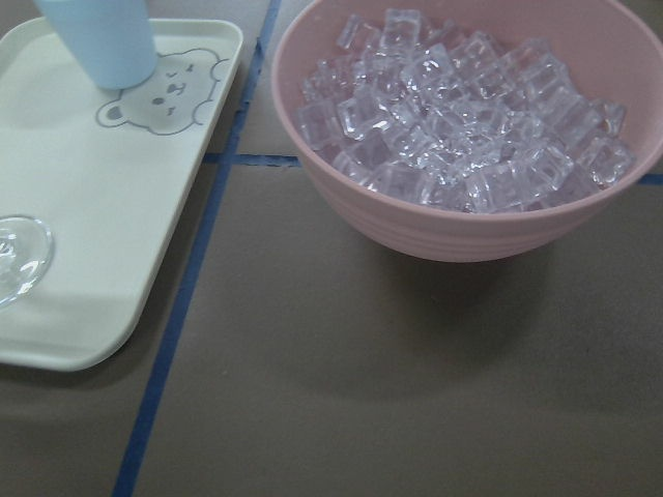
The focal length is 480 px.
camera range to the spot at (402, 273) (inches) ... 11.0
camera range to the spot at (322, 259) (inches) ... 11.4
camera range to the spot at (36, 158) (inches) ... 13.9
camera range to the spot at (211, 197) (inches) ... 12.6
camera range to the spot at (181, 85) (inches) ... 15.0
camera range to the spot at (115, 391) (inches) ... 9.9
